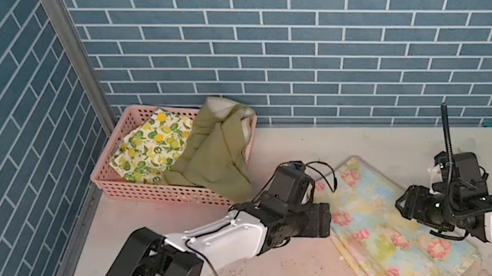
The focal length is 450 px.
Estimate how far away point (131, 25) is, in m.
1.038
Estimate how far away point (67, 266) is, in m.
1.027
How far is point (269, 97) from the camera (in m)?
1.216
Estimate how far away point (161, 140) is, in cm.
117.3
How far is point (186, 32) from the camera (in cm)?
105.4
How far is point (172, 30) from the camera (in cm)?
104.9
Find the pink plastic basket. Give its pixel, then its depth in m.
(180, 154), 1.147 m
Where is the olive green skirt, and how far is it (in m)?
(215, 154), 1.075 m
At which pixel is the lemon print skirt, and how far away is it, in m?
(139, 147), 1.145 m
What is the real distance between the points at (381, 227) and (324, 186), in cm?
28.0
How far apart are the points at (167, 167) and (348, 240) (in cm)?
48.6
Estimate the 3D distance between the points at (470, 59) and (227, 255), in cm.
80.4
